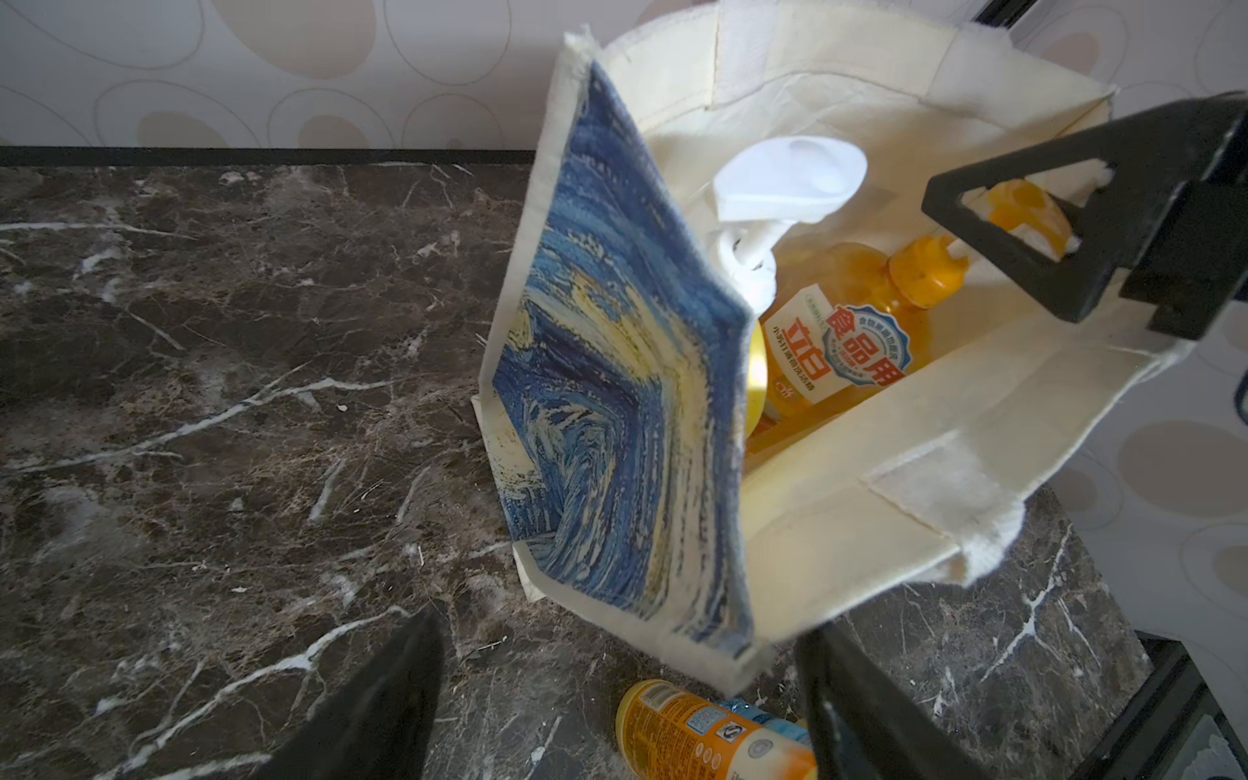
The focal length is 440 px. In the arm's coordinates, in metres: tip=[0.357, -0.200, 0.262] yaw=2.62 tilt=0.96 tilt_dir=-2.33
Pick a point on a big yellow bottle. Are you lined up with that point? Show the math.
Big yellow bottle: pixel (682, 738)
Where the gripper would land if lowered straight down: (507, 621)
Gap right in the image ≈ 0.084 m
Gap up in the image ≈ -0.051 m
Image right, in the arm's axes = (cos(yaw), sin(yaw)) = (cos(2.62), sin(2.62)) = (-0.867, 0.498)
Image up, in the arm's axes = (-sin(yaw), cos(yaw)) = (-0.498, -0.867)
Move = gap right · image right + gap up · image up = 0.084 · (-0.867, 0.498) + (-0.051) · (-0.498, -0.867) = (-0.047, 0.086) m
Goal = tip + move = (0.357, -0.200) + (-0.047, 0.086) = (0.310, -0.114) m
Length of the move = √((-0.047)² + 0.086²) = 0.098 m
Lined up (within 0.02 m)? 0.098 ≥ 0.02, so no
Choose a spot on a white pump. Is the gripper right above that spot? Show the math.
White pump: pixel (795, 177)
Where the gripper would land if lowered straight down: (507, 621)
Gap right in the image ≈ 0.036 m
Gap up in the image ≈ 0.102 m
Image right, in the arm's axes = (cos(yaw), sin(yaw)) = (cos(2.62), sin(2.62)) = (-0.867, 0.498)
Image up, in the arm's axes = (-sin(yaw), cos(yaw)) = (-0.498, -0.867)
Move = gap right · image right + gap up · image up = 0.036 · (-0.867, 0.498) + 0.102 · (-0.498, -0.867) = (-0.082, -0.071) m
Goal = tip + move = (0.357, -0.200) + (-0.082, -0.071) = (0.275, -0.271) m
Length of the move = √((-0.082)² + (-0.071)²) = 0.108 m
Lined up (within 0.02 m)? 0.108 ≥ 0.02, so no
